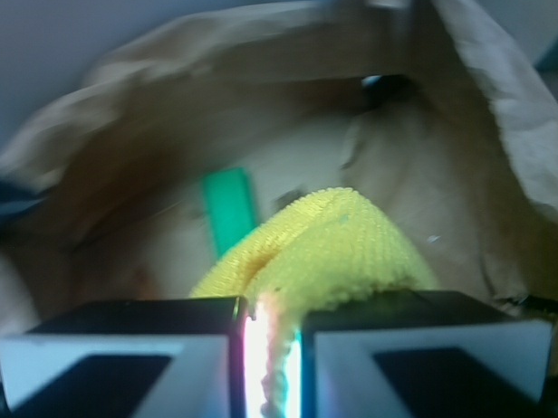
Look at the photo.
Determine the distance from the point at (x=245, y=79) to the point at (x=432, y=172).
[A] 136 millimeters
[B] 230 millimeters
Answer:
[A]
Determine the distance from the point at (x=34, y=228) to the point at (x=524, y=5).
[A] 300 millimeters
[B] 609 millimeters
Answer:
[A]
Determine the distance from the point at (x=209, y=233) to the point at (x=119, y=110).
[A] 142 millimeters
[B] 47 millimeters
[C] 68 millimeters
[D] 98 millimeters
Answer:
[D]
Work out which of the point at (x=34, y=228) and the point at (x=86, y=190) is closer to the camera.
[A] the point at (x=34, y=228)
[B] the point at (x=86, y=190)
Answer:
[A]
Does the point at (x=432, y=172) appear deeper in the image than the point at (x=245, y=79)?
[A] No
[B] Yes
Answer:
[B]
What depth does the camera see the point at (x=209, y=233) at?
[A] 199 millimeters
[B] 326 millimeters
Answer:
[A]
